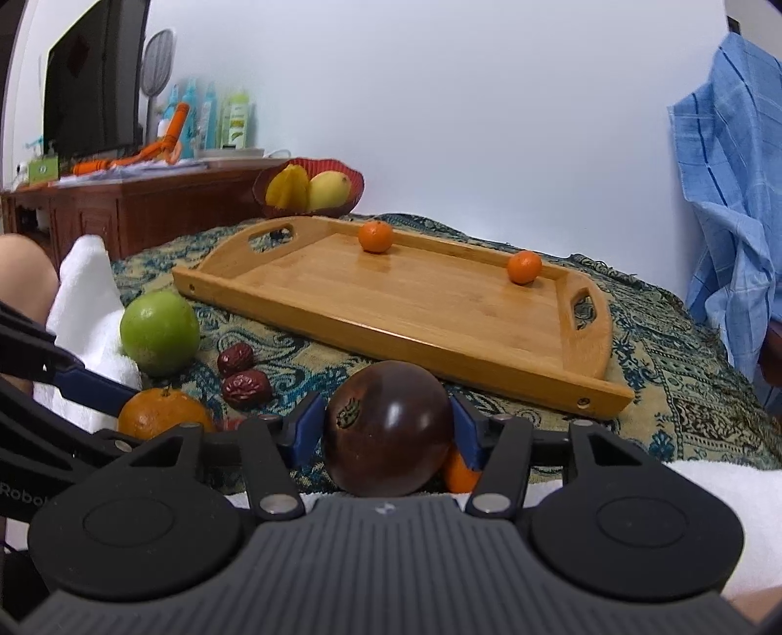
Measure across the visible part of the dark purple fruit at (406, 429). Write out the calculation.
Physical size ≈ 4.6 cm
Edges: (324, 429), (452, 429)
Size in pixels = 452 − 324 = 128 px
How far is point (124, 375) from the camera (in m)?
0.18
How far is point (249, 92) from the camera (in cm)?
86.0
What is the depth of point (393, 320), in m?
0.28
